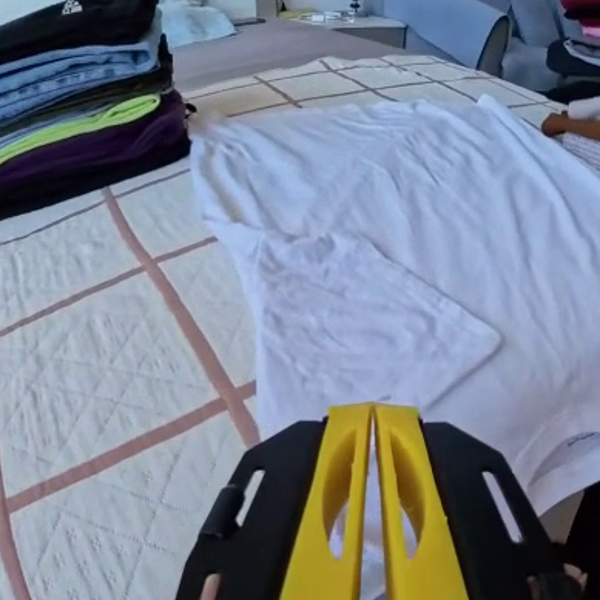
For pixel [586, 71] and pixel [537, 246], which is farther from the camera?
(A) pixel [586, 71] (B) pixel [537, 246]
(A) pixel [586, 71]
I'd like to know the distance between pixel [537, 246] and pixel [74, 549].
(A) 912 millimetres (B) 509 millimetres
(B) 509 millimetres
Tell me the distance from the camera to pixel [68, 165].
(A) 5451 millimetres (B) 1250 millimetres (C) 599 millimetres (D) 2611 millimetres
(C) 599 millimetres
Depth to pixel [213, 386], please.
(A) 143 millimetres (B) 312 millimetres
(B) 312 millimetres
Distance of pixel [68, 165] relative to pixel [586, 71]?
(A) 240 millimetres (B) 1487 millimetres (C) 441 millimetres (D) 810 millimetres
(D) 810 millimetres
How much distance separates the camera from pixel [74, 549]?
(A) 225 millimetres (B) 159 millimetres (C) 319 millimetres
(A) 225 millimetres
Pixel [213, 386] to pixel [60, 130], how far?
(A) 304 millimetres (B) 853 millimetres (C) 509 millimetres
(C) 509 millimetres
